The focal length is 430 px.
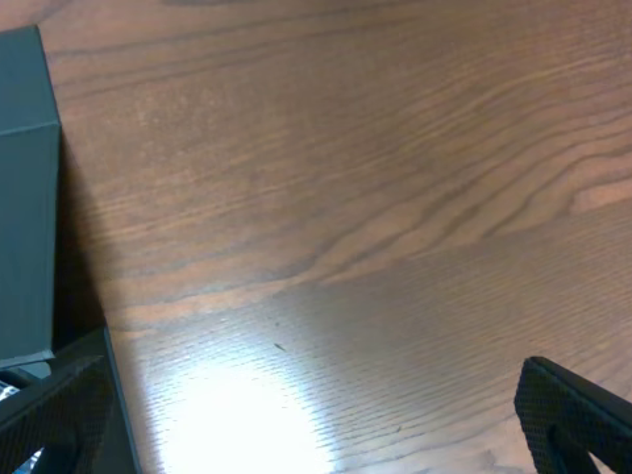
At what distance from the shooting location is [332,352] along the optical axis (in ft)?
1.182

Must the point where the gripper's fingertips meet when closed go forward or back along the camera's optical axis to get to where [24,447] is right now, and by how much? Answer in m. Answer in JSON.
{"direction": "back", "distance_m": 0.028}

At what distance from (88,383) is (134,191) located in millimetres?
284

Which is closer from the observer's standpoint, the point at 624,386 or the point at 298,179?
the point at 298,179

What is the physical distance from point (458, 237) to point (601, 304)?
0.141 metres

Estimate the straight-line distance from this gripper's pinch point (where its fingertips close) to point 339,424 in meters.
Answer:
0.298

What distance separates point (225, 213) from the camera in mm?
348

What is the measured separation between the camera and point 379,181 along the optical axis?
35.4 centimetres

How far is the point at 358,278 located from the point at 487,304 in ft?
0.374

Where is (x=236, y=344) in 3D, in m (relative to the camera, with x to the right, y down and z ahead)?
(-0.066, 0.089, 0.355)

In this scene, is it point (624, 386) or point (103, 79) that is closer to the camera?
point (103, 79)

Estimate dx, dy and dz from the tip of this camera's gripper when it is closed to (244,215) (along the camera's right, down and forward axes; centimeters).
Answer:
(-5.7, -5.2, 25.4)

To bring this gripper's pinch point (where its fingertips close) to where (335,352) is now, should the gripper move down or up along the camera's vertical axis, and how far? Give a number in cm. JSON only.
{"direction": "down", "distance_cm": 6.2}

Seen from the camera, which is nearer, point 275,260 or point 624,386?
point 275,260

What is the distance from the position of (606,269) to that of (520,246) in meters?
0.080

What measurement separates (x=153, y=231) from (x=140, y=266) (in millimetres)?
31

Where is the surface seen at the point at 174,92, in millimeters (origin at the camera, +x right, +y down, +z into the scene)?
(-114, -116, 340)

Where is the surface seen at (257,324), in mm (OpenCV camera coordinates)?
(-49, 73, 355)

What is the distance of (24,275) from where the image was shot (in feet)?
0.938

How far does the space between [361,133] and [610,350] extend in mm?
289

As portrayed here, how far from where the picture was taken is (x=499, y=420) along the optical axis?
0.373 metres

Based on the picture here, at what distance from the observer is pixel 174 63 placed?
13.35 inches

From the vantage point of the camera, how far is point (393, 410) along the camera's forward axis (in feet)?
1.202

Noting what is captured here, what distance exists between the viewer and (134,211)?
1.127ft

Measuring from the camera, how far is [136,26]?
335 mm
